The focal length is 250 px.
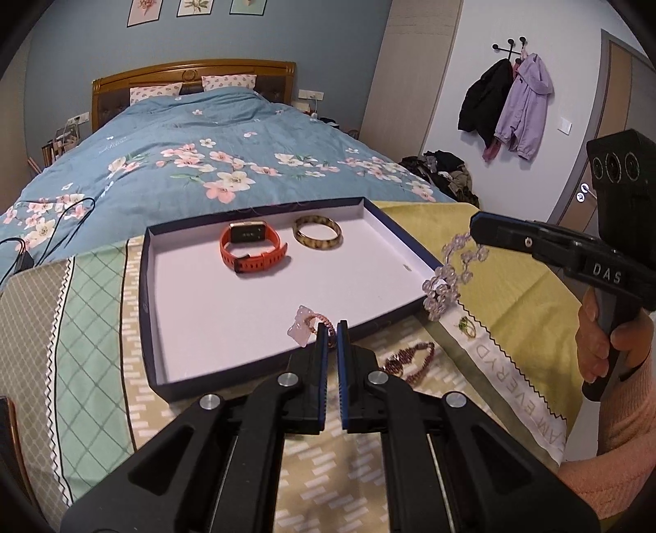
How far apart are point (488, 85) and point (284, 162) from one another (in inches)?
57.44

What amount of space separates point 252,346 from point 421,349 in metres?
0.15

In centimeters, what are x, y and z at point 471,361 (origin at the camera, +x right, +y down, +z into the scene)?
(14.2, 9.7, 21.3)

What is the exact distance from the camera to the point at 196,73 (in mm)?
1358

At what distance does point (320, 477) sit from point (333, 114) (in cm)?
273.6

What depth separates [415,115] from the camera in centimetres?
182.0

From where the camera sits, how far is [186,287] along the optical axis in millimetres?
216

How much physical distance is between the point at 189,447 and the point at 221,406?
0.061 feet

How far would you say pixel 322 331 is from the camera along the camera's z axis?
0.11m

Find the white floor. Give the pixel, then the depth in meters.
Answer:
(262, 287), 0.237 meters

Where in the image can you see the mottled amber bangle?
[317, 233]

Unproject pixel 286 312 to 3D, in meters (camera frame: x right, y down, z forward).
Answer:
(-0.039, 0.043, 0.221)

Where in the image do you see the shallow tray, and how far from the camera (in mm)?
(152,287), 199 mm

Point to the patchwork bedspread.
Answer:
(94, 287)

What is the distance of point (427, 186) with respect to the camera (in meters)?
0.85

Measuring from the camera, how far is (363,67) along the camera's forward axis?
1991 millimetres

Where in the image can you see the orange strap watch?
(251, 248)

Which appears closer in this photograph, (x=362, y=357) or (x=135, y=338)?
(x=362, y=357)

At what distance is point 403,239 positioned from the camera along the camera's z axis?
1.051 ft

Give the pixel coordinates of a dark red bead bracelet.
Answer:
[407, 358]

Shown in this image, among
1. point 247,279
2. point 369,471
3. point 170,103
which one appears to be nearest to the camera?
point 369,471

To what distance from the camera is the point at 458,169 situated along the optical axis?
1.53m

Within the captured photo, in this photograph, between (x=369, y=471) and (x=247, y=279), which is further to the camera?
(x=247, y=279)
